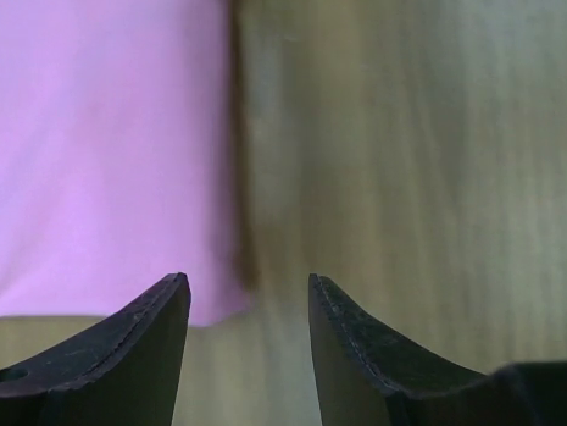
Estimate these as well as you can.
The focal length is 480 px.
i need the depth for pixel (262, 70)
I need it in centimeters. 19.9 cm
i need the depth for pixel (142, 55)
I need it in centimeters. 20.2 cm
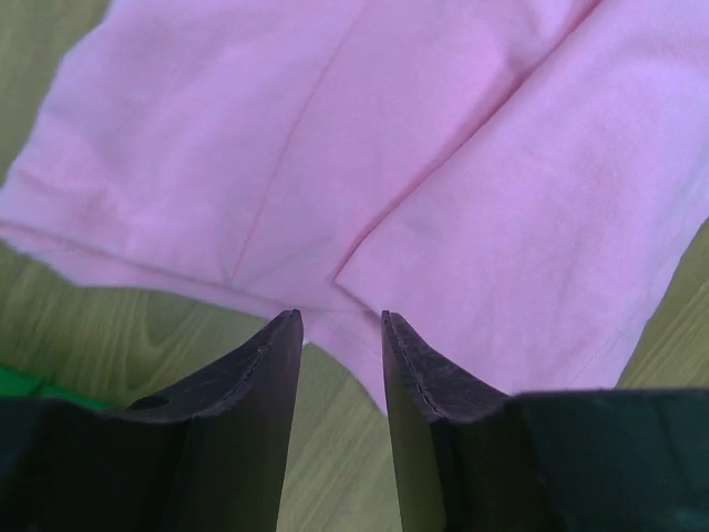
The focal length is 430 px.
i need the depth for pixel (535, 23)
I need it in centimeters. 16.9 cm
i need the depth for pixel (309, 399)
I need it in centimeters. 21.4 cm
